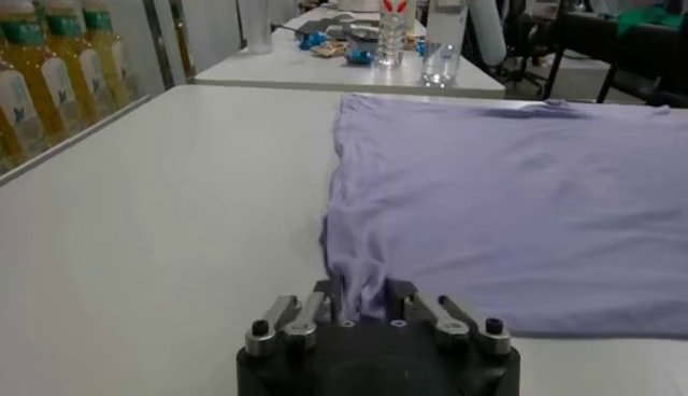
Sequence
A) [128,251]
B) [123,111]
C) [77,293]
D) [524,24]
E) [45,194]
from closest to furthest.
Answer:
[77,293], [128,251], [45,194], [123,111], [524,24]

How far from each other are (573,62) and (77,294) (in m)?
5.259

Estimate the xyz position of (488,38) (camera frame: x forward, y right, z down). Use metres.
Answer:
(2.020, 0.827, -0.947)

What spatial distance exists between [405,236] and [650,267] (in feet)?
0.573

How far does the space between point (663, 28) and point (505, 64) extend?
201.8 cm

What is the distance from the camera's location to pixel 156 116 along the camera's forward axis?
473mm

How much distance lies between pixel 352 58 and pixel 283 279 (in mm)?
666

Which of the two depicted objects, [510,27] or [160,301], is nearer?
[160,301]

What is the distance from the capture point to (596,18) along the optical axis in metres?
2.292

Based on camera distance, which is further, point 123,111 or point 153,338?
point 123,111

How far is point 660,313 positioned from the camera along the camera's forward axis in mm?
213

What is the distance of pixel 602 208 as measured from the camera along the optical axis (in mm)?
314

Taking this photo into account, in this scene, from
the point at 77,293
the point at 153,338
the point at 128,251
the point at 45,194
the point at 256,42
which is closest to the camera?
the point at 153,338

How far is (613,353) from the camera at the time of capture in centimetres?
19.2

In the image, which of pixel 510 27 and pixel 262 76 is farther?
pixel 510 27

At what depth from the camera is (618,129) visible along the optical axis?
48.0 centimetres

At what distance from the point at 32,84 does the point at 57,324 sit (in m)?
0.456

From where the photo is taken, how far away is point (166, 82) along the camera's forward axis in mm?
1863

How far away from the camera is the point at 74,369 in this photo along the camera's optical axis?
0.177 metres

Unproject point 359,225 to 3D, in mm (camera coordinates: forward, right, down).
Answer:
(273, 12, 17)

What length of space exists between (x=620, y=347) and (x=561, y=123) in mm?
387

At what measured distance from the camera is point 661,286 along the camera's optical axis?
233 millimetres

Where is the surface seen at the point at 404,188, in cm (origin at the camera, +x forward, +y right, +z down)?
(32.9, 5.6, -1.4)
